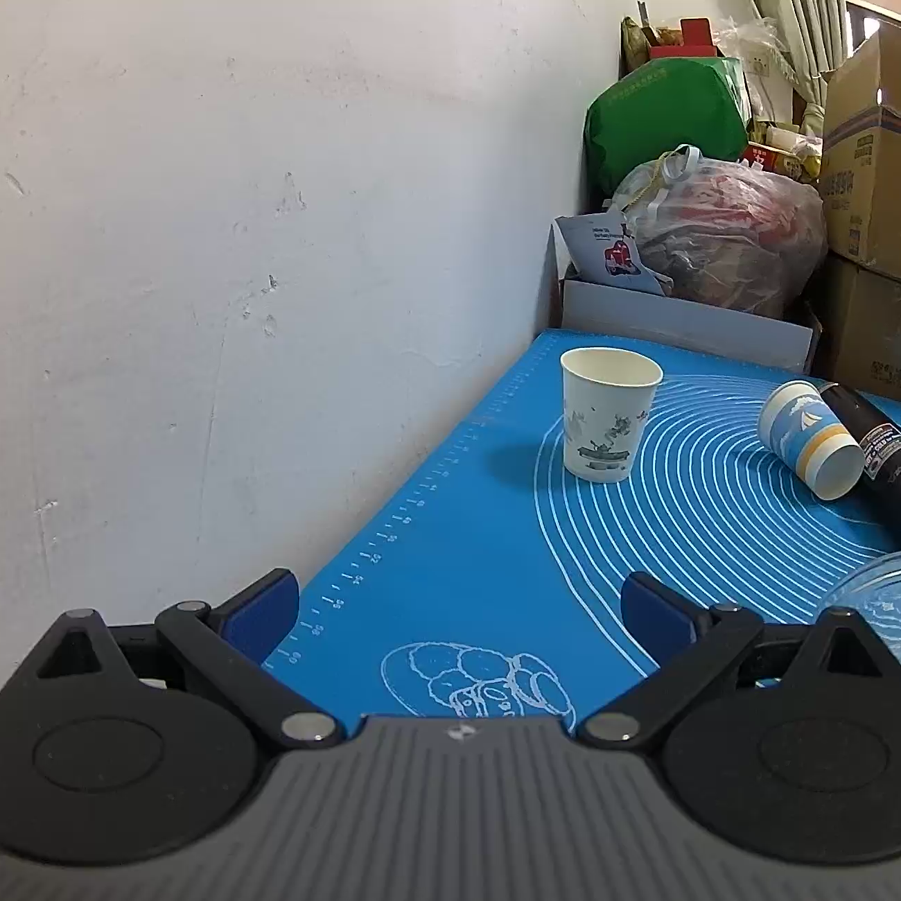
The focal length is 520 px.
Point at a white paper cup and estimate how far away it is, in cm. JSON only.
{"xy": [613, 423], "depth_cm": 32.8}
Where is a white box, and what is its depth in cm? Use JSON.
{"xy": [590, 308], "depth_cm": 70.8}
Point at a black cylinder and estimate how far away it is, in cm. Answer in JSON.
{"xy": [894, 479], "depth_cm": 27.6}
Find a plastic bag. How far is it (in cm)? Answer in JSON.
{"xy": [736, 235], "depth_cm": 62.7}
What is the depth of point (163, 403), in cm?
18.1
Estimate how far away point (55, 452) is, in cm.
13.7
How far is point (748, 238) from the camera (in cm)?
62.1
